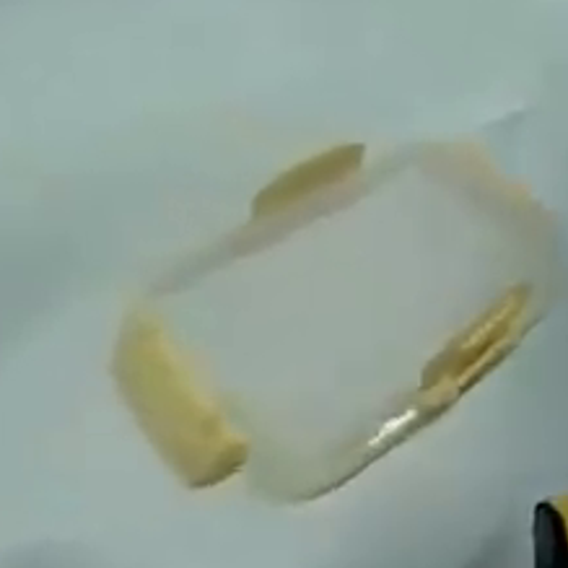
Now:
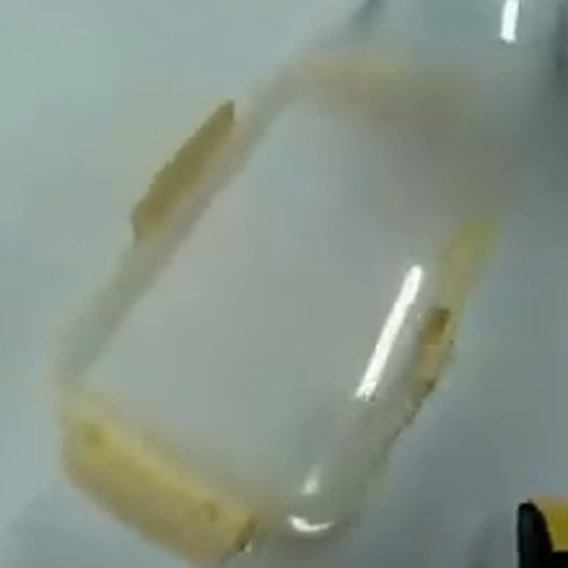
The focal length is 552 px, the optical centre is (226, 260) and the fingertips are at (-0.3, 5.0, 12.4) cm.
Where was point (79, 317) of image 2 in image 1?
[176, 254]
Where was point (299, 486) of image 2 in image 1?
[296, 445]
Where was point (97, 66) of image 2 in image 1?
[268, 81]
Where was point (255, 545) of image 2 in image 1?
[240, 478]
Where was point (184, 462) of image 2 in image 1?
[205, 379]
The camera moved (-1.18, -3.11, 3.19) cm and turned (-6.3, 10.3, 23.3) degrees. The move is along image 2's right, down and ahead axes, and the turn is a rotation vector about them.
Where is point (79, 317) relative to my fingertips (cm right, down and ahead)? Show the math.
Same point in image 1: (176, 254)
Lens distortion: small
Corrected for the turn = (176, 254) rotated by (6.3, -10.3, -23.3) degrees = (65, 235)
Parallax in y = 235 - 317 = -82 px
Pixels from centre = 235 - 260 = -25 px
Depth = (focal length * move down - pixels from centre * move ahead) / parallax = (552 * (-3.11) - (-25) * 3.19) / (-82) = (-1716.72 - (-79.75)) / (-82) = -1636.97 / (-82) = 20.0 cm
Right of the camera: about -5.5 cm
Down from the camera: about 2.1 cm
Offset = (right, down, depth) - fingertips = (-5.5, 2.1, 20.0) - (-0.3, 5.0, 12.4) = (-5.2, -2.9, 7.6) cm
Is that point where the fingertips would close? no
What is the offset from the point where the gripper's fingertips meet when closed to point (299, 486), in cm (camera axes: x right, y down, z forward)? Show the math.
Same point in image 1: (296, 445)
Lens distortion: significant, but it mostly cancels in the depth
Corrected for the turn = (296, 445) rotated by (6.3, -10.3, -23.3) degrees = (251, 358)
Parallax in y = 358 - 486 = -128 px
Pixels from centre = 358 - 260 = 98 px
Depth = (focal length * move down - pixels from centre * move ahead) / parallax = (552 * (-3.11) - 98 * 3.19) / (-128) = (-1716.72 - 312.62) / (-128) = -2029.34 / (-128) = 15.9 cm
Right of the camera: about 2.3 cm
Down from the camera: about 7.0 cm
Offset = (right, down, depth) - fingertips = (2.3, 7.0, 15.9) - (-0.3, 5.0, 12.4) = (2.6, 2.0, 3.5) cm
Is that point where the fingertips would close? no
